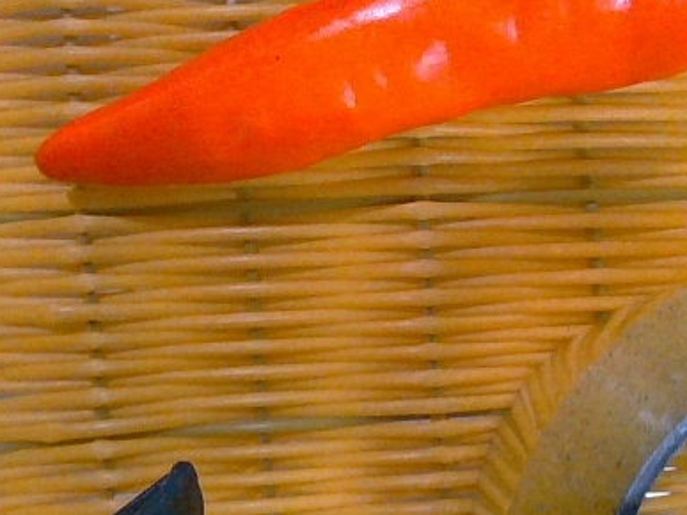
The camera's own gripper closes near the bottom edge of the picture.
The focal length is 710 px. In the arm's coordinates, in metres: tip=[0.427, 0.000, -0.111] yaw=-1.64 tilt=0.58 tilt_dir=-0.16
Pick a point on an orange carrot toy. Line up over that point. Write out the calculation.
Orange carrot toy: pixel (535, 2)
Spot straight below the gripper: (468, 486)
Error right in the image ≈ 0.010 m
Error up in the image ≈ 0.078 m
Image right, in the arm's axes = (cos(yaw), sin(yaw)) = (cos(-1.64), sin(-1.64)) = (-0.069, -0.998)
Image up, in the arm's axes = (-sin(yaw), cos(yaw)) = (0.998, -0.069)
Move = error right × image right + error up × image up = 0.010 × (-0.069, -0.998) + 0.078 × (0.998, -0.069) = (0.077, -0.015) m
New position = tip + move = (0.427, 0.000) + (0.077, -0.015) = (0.504, -0.015) m
Length of the move = √(0.077² + (-0.015)²) = 0.078 m
Lined up before moving (within 0.02 m)? 0.078 ≥ 0.02, so no
